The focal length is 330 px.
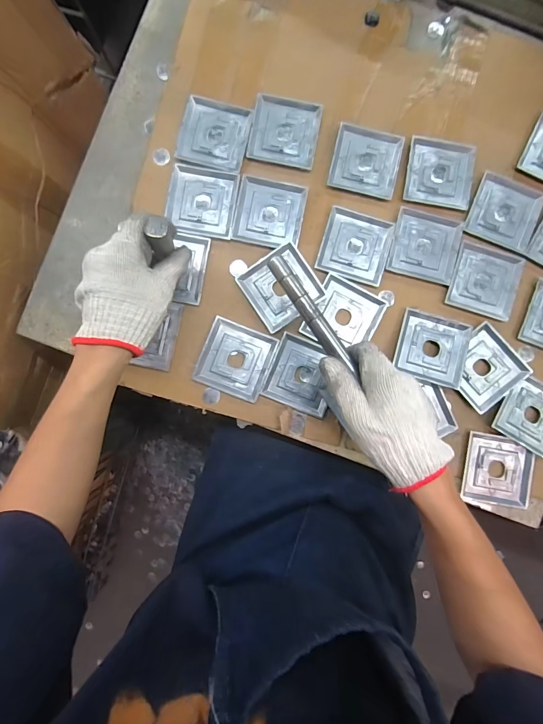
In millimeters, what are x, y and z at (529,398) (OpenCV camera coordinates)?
(339, 48, 436)

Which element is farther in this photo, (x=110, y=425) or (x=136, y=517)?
(x=136, y=517)

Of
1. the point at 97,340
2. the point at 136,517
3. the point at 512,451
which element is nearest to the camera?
the point at 97,340

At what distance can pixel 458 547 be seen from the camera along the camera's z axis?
0.289m

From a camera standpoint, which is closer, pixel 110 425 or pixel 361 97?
pixel 361 97

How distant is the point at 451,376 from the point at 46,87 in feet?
2.457

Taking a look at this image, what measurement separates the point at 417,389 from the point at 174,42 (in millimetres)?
556

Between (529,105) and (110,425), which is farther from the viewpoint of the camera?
(110,425)

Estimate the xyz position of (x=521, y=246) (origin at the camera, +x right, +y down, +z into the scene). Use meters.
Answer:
(0.342, -0.159, 0.453)

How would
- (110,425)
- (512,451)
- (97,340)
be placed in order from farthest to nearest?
(110,425) > (512,451) > (97,340)

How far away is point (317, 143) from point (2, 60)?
18.20 inches

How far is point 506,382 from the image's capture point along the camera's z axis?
434 millimetres

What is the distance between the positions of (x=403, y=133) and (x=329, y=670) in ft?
2.016

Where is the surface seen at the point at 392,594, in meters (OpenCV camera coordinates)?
(0.162, 0.312, 0.444)

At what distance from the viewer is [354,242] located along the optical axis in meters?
0.445

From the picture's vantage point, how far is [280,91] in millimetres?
454

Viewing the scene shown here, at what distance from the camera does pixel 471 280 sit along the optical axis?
0.448 metres

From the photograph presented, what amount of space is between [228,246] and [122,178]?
0.571ft

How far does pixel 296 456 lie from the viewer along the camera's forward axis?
0.477 metres

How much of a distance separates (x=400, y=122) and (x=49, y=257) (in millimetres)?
513

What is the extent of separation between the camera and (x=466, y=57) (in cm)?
46.7

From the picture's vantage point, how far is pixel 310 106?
45.0cm

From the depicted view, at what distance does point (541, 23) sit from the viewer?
0.461m
